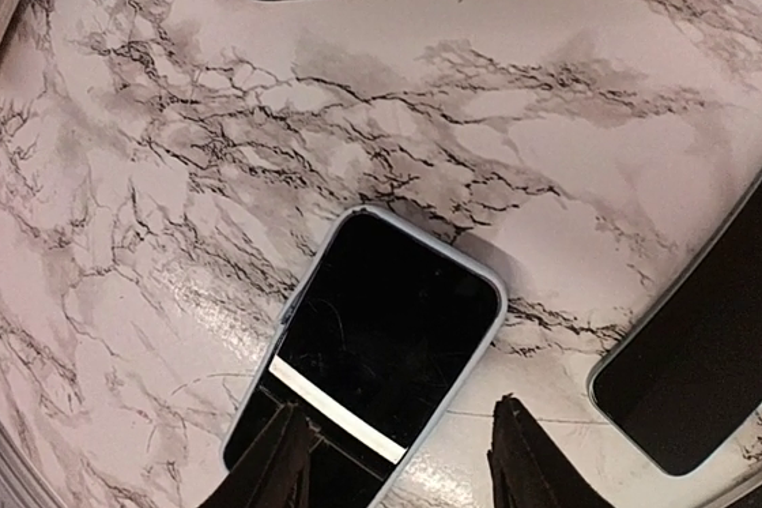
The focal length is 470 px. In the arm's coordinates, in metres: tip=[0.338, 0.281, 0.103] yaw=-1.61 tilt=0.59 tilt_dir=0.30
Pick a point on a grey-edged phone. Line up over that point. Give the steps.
Grey-edged phone: pixel (393, 315)
Spot straight below the gripper: (444, 346)
Gap right in the image ≈ -0.019 m
Gap up in the image ≈ 0.011 m
Image right, in the arm's axes = (cos(yaw), sin(yaw)) = (cos(-1.61), sin(-1.61)) = (-0.039, -0.999)
Image up, in the arm's axes = (-sin(yaw), cos(yaw)) = (0.999, -0.039)
Move = gap right * image right + gap up * image up = -0.019 * (-0.039, -0.999) + 0.011 * (0.999, -0.039) = (0.012, 0.019) m
New position = tip + move = (0.338, 0.281) + (0.012, 0.019) = (0.350, 0.300) m
Distance to move = sqrt(0.012^2 + 0.019^2) = 0.022 m
Lined up already (within 0.02 m)? 0.022 >= 0.02, so no
